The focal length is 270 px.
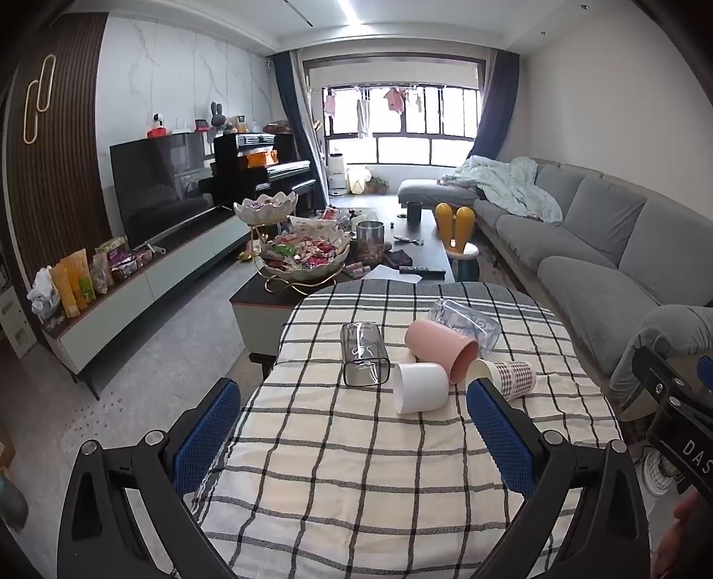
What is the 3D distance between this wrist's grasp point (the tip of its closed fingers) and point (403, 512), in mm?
218

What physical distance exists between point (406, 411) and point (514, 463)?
0.897ft

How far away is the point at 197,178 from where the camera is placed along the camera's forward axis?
1.851 meters

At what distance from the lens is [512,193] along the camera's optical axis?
6.048 feet

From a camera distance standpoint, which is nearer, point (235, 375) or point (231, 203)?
point (235, 375)

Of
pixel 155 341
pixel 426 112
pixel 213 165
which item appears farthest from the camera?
pixel 426 112

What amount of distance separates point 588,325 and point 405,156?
427.4 centimetres

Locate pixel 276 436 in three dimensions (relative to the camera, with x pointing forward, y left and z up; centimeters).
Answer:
(31.6, 10.1, -17.4)

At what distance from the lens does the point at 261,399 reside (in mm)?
368

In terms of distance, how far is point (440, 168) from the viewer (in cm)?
408.2

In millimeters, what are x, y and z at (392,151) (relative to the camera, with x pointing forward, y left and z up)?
(4082, -652, 2540)

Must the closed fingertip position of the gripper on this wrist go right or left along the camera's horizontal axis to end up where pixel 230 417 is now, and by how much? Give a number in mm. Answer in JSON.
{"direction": "left", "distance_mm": 46}

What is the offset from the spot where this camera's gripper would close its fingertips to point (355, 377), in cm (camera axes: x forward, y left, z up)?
(27.3, -0.4, -7.8)

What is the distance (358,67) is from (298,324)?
4.227m

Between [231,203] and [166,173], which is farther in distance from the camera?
[231,203]

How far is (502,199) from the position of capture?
1814mm

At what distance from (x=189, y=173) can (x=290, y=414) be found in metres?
2.201

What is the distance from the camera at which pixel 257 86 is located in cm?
241.3

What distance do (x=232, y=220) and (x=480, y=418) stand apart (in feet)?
7.440

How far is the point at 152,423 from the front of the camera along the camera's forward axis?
0.793 meters

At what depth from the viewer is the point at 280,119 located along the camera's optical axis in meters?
2.984

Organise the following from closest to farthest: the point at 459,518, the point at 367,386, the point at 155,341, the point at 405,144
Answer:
1. the point at 459,518
2. the point at 367,386
3. the point at 155,341
4. the point at 405,144

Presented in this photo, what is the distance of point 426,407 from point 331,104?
14.695 ft

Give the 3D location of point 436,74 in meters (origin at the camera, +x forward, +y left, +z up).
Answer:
(2.831, -1.206, 3.336)

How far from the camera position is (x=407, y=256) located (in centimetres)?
96.5

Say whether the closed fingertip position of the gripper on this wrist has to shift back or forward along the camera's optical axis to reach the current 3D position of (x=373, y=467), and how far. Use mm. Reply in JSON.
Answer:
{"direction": "forward", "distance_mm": 147}
